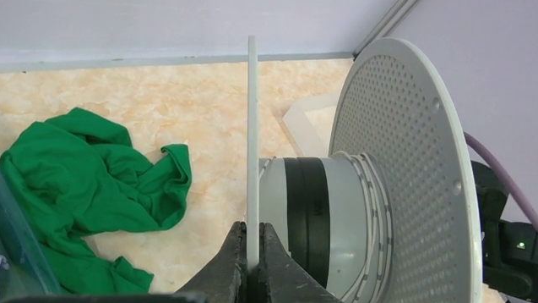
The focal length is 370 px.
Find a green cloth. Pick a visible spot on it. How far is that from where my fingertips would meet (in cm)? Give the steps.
Where the fingertips would meet: pixel (254, 230), depth ≈ 14.9 cm
Green cloth: pixel (90, 189), depth ≈ 44.1 cm
Forward = object depth - fingertip depth = 44.1 - 14.9 = 29.2 cm
Right of the fingertips ≈ -19.8 cm
Down from the fingertips ≈ -1.2 cm
Distance = sqrt(forward^2 + right^2 + down^2) = sqrt(29.2^2 + (-19.8)^2 + (-1.2)^2) = 35.3 cm
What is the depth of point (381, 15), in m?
0.880
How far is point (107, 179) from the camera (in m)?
0.460
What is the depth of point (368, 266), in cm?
15.5
